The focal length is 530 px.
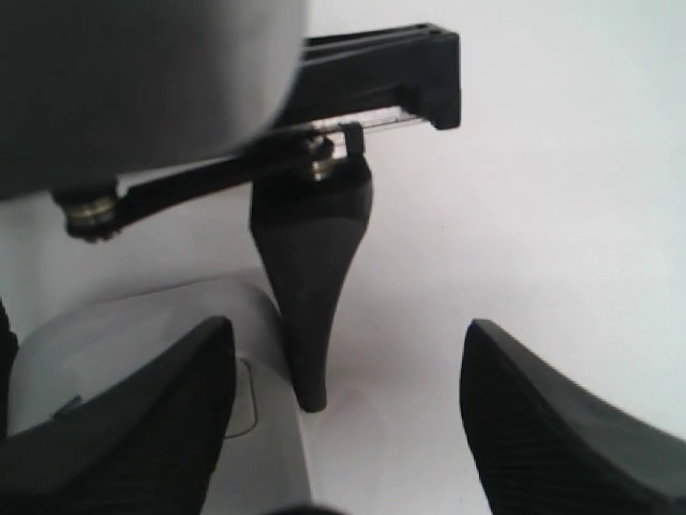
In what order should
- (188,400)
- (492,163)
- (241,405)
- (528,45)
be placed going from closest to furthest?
(188,400) → (241,405) → (492,163) → (528,45)

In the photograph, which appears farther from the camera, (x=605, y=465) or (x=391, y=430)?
(x=391, y=430)

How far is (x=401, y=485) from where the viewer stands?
153mm

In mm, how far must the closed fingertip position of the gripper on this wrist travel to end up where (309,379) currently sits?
19

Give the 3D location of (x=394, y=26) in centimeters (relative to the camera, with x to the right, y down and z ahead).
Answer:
(2.2, -8.7, 22.2)

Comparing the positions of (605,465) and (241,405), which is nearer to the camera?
(605,465)

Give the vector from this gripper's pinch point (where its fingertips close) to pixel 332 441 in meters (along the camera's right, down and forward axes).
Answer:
(-0.004, 0.027, 0.037)

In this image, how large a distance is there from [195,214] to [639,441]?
15.1 centimetres

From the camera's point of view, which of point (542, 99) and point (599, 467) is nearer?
point (599, 467)

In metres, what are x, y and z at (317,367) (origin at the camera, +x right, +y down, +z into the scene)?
(-0.006, 0.033, 0.134)

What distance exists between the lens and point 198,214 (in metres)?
0.186

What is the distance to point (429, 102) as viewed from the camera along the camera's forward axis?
4.35 inches

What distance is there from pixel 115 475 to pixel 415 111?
86 millimetres

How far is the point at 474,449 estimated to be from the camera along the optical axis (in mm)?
111

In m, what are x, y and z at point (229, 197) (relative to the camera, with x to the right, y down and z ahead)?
(-0.040, -0.013, 0.189)

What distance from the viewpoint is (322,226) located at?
10.1 cm

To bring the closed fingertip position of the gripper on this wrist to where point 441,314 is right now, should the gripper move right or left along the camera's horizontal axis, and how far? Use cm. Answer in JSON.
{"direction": "right", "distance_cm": 3.1}

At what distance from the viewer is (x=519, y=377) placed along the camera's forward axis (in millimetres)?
90

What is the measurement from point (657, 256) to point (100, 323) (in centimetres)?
17.7

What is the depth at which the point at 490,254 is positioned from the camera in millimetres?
181

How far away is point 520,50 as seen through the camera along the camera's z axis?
21.6 centimetres

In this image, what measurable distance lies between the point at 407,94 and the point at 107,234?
2.54 inches

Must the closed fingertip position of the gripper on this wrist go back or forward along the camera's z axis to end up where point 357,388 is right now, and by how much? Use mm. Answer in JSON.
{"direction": "forward", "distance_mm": 43}

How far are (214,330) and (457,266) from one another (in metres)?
0.098

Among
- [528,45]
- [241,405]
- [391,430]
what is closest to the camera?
[241,405]

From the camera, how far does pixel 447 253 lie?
0.181 metres

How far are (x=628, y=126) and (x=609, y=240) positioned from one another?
1.96 inches
